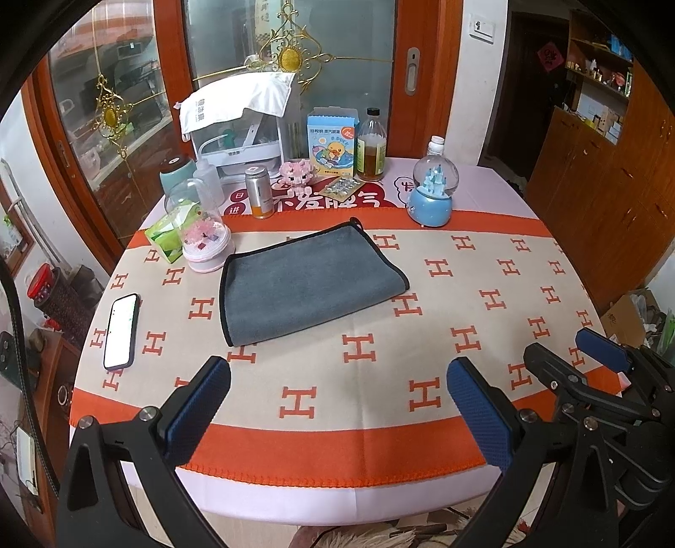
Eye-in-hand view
The actual length of the grey towel at pixel (310, 280) is close to 30 cm.
Of the two, the blue snow globe at pixel (432, 192) and the phone at pixel (122, 331), the one nearest the camera is the phone.
Of the duck carton at pixel (331, 145) and the orange-and-beige tablecloth at pixel (422, 337), the one in front from the camera's view is the orange-and-beige tablecloth.
